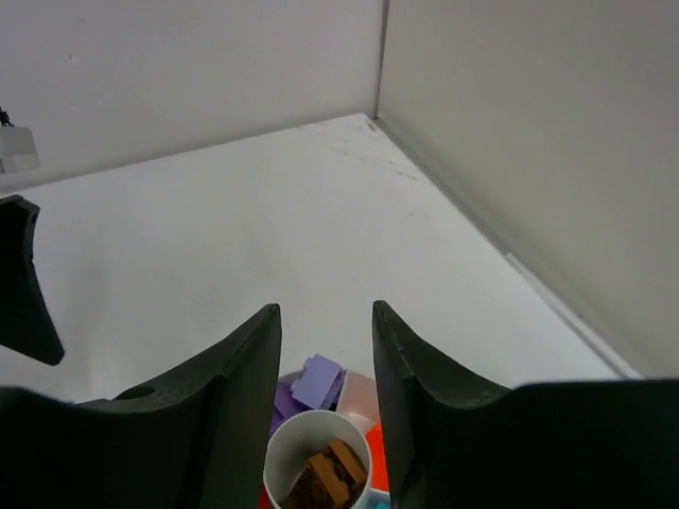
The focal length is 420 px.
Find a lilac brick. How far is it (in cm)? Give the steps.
Location: (319, 386)
Edge pixels: (307, 405), (329, 360)
Size in the image = √((329 − 307)² + (405 − 360)²) = 50 px
True size ≈ 3.0 cm
Distance from the camera = focal length × true size ÷ size in the image = 420 × 3.0 ÷ 50 = 25.2 cm
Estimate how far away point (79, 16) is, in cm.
53.5
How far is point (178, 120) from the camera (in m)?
0.671
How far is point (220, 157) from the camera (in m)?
0.667
